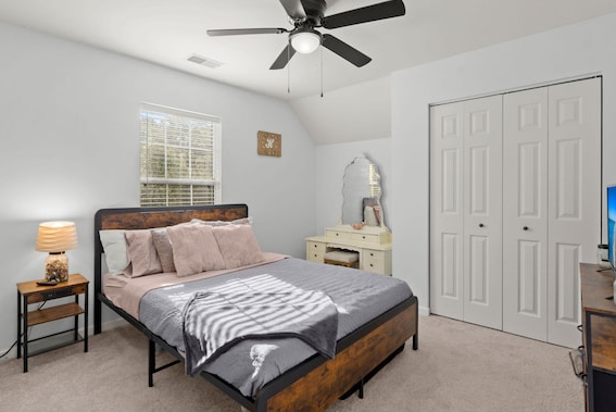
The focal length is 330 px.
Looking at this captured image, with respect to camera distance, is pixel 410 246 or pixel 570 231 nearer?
pixel 570 231

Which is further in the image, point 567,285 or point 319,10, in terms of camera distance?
point 567,285

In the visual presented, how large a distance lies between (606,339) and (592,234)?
127 centimetres

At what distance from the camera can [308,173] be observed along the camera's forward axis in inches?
209

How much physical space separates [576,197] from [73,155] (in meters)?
4.30

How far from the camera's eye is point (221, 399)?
6.85 ft

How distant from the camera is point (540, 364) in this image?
2576 mm

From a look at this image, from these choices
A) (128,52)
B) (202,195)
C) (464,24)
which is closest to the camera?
(464,24)

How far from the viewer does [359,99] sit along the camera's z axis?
4.29 meters

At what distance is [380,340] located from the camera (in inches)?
91.1

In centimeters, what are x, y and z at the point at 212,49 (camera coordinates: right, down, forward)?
(-90, -147, 307)

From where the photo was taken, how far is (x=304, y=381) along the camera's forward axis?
1.67 metres

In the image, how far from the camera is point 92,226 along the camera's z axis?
307 centimetres

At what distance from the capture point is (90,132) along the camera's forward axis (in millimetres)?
3028

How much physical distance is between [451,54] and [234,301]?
3013 mm

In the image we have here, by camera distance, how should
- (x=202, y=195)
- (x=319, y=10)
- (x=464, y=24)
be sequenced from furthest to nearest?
(x=202, y=195)
(x=464, y=24)
(x=319, y=10)

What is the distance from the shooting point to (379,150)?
4.75 m

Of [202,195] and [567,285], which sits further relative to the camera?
[202,195]

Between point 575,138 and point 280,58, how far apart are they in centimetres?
246

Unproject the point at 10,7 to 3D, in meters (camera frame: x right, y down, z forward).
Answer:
(-2.15, -1.44, 2.33)

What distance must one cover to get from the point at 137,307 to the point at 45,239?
3.07 feet

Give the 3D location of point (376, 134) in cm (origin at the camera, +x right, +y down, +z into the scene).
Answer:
(95, -101, 468)

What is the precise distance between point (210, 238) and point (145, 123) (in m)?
1.45
